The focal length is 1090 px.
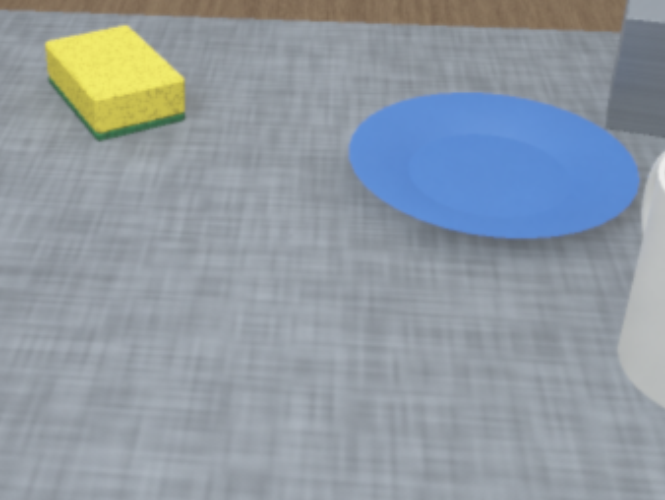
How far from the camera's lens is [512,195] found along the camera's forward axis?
696mm

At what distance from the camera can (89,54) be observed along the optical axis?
0.770 m

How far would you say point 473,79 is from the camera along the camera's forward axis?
2.742 feet

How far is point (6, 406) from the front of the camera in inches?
20.68

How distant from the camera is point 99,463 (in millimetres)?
500

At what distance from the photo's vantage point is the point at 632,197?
0.678 m

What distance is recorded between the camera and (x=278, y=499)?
49.1 cm
